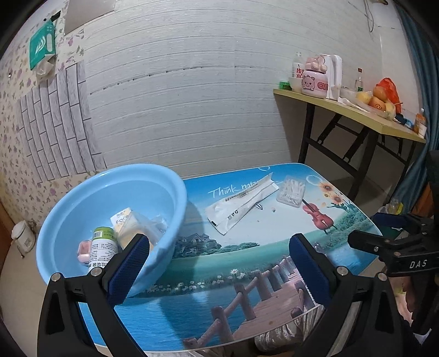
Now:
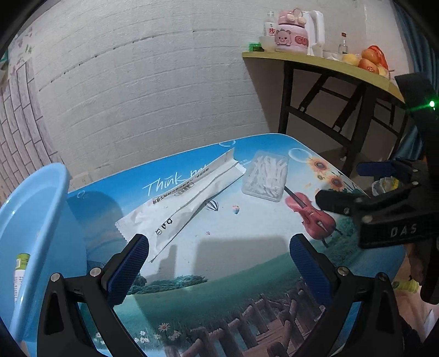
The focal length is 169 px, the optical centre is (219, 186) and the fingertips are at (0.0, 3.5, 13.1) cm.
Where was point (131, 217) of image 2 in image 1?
[213, 207]
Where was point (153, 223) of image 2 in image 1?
[226, 212]
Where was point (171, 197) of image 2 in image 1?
[236, 198]
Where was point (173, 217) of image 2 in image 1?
[239, 210]
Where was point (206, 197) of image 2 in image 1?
[256, 201]
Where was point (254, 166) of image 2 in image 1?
[284, 185]
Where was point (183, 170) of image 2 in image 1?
[236, 184]
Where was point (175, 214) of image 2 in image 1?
[240, 208]
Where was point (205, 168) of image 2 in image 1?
[255, 183]
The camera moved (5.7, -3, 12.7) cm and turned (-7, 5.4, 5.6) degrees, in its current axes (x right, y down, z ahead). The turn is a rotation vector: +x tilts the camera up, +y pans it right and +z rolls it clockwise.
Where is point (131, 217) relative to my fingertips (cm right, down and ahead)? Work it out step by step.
Match in image 1: (213, 207)
Lens distortion: too large to triangulate
Depth by eye ~ 16.0 cm
Right of the camera ~ -9.3 cm
Down from the camera ~ 3.3 cm
From the fingertips = (right, down, depth) - fingertips = (-9.3, 3.3, 16.0) - (0.0, 3.5, 13.1) = (-9.3, -0.2, 2.9) cm
Would the fingertips close on that exact spot? no
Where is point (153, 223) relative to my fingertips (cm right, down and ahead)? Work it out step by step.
Match in image 1: (226, 212)
Lens distortion: too large to triangulate
Depth by eye ~ 16.4 cm
Right of the camera ~ -6.9 cm
Down from the camera ~ 3.9 cm
From the fingertips = (right, down, depth) - fingertips = (-6.9, 3.9, 16.4) - (0.0, 3.5, 13.1) = (-6.9, 0.4, 3.3) cm
Would the fingertips close on that exact spot? no
